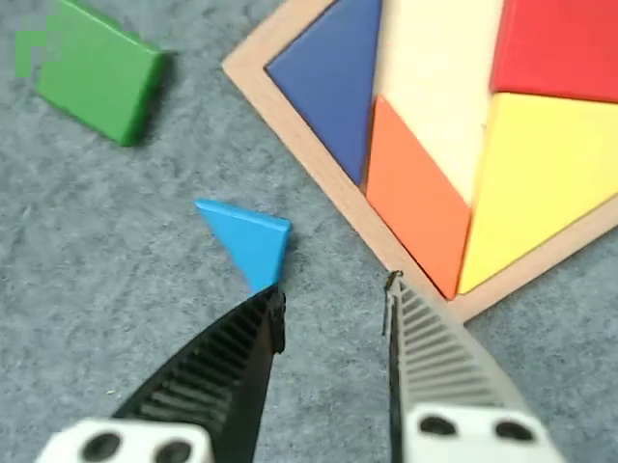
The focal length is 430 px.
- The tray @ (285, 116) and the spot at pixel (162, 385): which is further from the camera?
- For the tray @ (285, 116) versus the spot at pixel (162, 385), the deeper object is the tray @ (285, 116).
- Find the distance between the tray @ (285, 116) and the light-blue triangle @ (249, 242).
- Measured in 3D, the distance from the tray @ (285, 116) to the light-blue triangle @ (249, 242) is 1.8 inches.
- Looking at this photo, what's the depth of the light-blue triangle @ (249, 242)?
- From the lens, the light-blue triangle @ (249, 242) is about 6.2 inches away.
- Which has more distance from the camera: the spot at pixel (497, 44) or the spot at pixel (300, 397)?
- Of the two, the spot at pixel (300, 397) and the spot at pixel (497, 44), the farther is the spot at pixel (300, 397).
